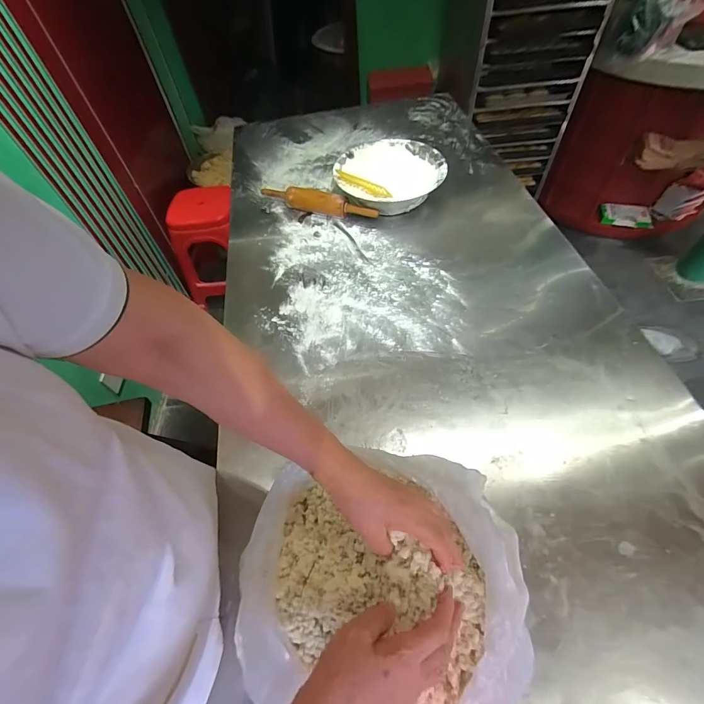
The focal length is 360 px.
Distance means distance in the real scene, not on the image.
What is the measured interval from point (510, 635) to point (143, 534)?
12.36 inches

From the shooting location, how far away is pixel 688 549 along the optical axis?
1.574 ft

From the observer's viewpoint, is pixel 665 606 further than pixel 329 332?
No

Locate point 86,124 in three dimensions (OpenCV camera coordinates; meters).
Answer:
(-0.894, -0.764, 1.208)

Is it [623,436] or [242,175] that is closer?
[623,436]

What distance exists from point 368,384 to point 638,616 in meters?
0.47

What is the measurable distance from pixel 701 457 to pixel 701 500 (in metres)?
0.06

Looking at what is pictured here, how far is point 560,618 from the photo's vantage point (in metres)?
0.45

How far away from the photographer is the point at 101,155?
127.5 centimetres

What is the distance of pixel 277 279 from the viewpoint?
0.83 meters

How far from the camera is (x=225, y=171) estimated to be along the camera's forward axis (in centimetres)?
200.2

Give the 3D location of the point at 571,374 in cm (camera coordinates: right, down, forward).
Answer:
(38.7, 4.1, 63.3)

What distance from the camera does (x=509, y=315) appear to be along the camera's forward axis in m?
0.72

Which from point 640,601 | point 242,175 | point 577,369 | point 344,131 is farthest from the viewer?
point 344,131

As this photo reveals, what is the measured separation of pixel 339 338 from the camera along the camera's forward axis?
71.5cm

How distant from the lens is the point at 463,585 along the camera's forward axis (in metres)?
0.42

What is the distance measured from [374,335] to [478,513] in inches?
15.77

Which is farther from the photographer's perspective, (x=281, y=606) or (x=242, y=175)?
(x=242, y=175)

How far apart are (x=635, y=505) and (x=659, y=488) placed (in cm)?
4.8

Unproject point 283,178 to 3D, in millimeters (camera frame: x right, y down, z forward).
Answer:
(-209, -527, 1089)

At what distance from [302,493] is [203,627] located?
0.581ft

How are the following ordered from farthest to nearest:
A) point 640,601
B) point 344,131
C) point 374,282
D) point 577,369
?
point 344,131 > point 374,282 > point 577,369 > point 640,601

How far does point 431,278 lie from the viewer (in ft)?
2.62
